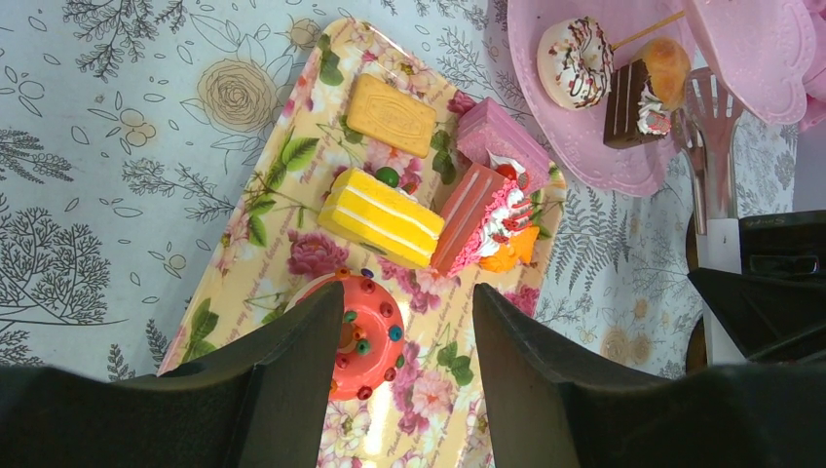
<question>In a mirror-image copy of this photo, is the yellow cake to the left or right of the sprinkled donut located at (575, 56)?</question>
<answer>Right.</answer>
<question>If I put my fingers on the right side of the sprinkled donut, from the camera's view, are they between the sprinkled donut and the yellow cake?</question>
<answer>No.</answer>
